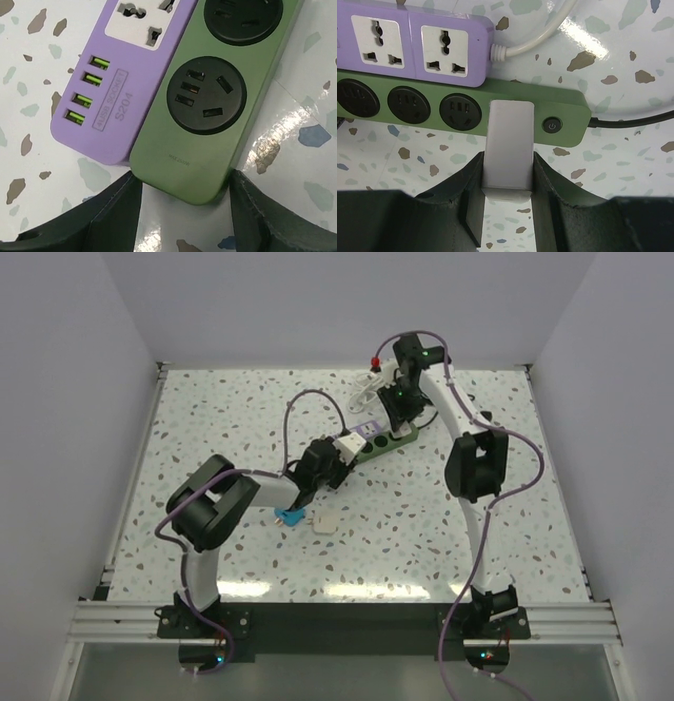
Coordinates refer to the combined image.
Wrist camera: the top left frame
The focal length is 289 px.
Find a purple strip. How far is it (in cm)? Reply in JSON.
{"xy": [101, 111], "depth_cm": 14.4}
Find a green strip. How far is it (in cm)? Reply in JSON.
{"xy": [181, 155], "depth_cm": 13.0}
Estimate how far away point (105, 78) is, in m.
0.146
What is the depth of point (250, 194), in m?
0.106
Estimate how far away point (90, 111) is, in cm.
14.5
